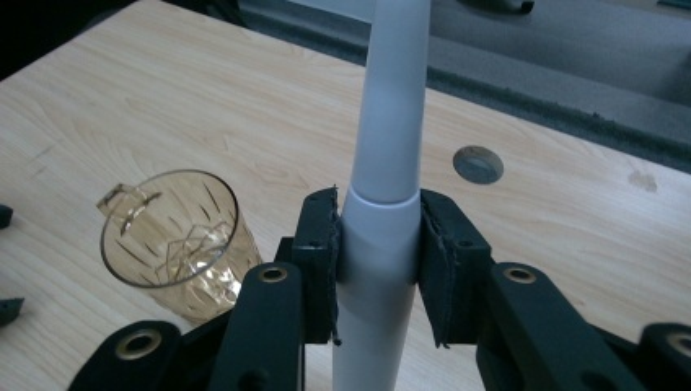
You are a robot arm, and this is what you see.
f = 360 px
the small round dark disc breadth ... 1.9 inches
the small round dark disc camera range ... 13.9 inches
